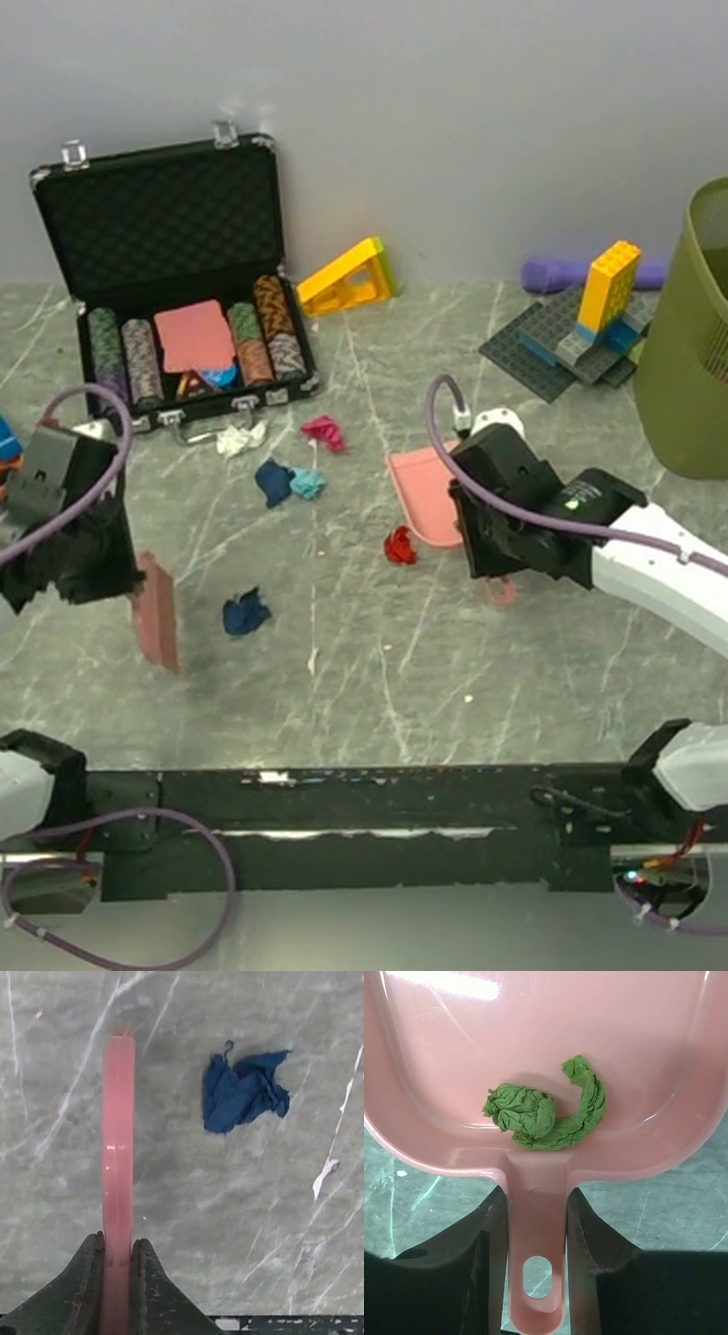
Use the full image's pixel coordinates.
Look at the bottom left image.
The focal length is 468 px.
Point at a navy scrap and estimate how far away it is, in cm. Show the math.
Location: (243, 1091)
Endpoints: (202, 1088), (283, 1088)
Size in pixels = 283 - 202 = 81 px
Actual size ~ 4.9 cm
Distance from the camera = focal length * actual size / size in pixels = 468 * 4.9 / 81 = 28.3 cm
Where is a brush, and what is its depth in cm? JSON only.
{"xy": [118, 1134], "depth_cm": 14.5}
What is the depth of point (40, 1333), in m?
0.075
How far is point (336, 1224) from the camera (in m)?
0.350
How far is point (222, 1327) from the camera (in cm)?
36.9
